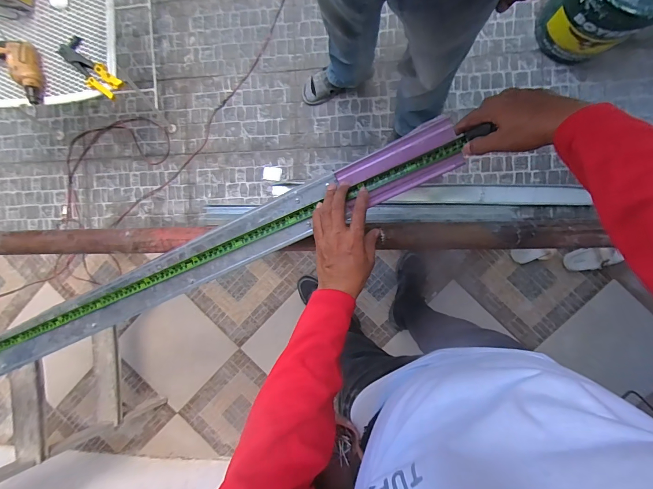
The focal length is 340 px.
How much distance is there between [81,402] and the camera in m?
1.638

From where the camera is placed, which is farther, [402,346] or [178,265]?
[402,346]

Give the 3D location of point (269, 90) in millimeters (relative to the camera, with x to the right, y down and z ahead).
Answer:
(-228, -618, 1351)

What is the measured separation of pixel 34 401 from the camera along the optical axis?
1.099 meters

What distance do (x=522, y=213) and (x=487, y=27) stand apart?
27.68 inches

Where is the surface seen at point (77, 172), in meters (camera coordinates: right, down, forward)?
(-1.102, -0.319, 1.496)

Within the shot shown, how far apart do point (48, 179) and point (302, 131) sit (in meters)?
1.179

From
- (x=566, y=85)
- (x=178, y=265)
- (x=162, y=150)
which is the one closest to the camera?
(x=178, y=265)

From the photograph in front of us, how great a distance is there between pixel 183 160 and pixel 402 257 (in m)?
0.999

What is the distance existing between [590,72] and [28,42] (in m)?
1.924

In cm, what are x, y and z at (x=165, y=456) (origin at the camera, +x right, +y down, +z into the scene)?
(-73.7, 97.0, 154.7)

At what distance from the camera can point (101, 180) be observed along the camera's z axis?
1472mm

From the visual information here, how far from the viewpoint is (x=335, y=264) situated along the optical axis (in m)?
0.478

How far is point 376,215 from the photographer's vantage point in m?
1.335

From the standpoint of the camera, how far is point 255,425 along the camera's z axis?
34.8cm

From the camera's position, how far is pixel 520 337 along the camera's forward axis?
4.387 feet

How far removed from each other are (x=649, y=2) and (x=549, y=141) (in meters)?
0.974

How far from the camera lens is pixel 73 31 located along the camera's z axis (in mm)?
1102

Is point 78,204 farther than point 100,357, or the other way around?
point 78,204

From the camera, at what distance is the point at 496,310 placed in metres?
1.340

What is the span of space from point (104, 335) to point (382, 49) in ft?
4.972

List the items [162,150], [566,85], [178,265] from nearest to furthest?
[178,265], [566,85], [162,150]

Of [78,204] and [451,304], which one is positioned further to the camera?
[78,204]
